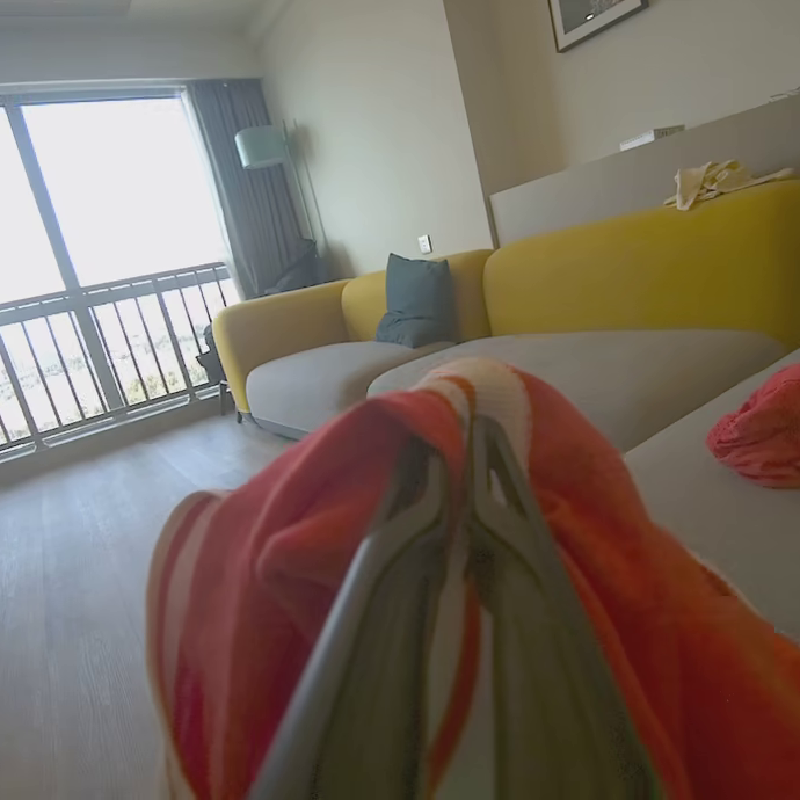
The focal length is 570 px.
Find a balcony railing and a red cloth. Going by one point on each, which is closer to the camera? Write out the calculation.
Balcony railing: at (0, 375), depth ≈ 283.7 cm
Red cloth: at (788, 442), depth ≈ 56.7 cm
Compare the depths: 56.7 < 283.7
Closer: red cloth
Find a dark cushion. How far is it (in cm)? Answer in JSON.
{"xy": [417, 322], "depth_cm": 211.0}
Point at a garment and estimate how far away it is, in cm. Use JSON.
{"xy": [706, 181], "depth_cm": 143.1}
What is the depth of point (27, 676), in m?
1.175
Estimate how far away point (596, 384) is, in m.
1.119
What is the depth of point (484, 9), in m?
2.298
